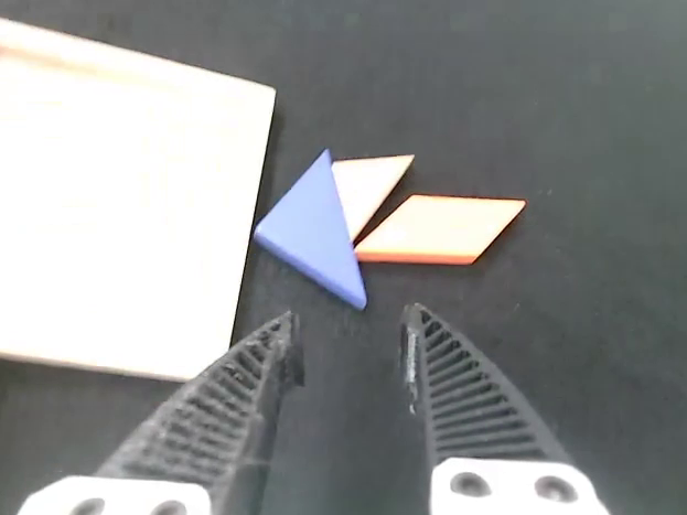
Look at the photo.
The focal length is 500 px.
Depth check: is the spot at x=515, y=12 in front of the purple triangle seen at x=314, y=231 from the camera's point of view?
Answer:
nope
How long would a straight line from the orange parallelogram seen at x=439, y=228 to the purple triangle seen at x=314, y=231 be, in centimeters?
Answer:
4.9 centimeters
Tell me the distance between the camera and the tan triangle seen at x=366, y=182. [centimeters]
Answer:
19.9 centimeters
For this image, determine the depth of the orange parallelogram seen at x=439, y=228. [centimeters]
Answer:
19.5 centimeters
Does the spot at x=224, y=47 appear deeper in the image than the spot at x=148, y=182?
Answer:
yep
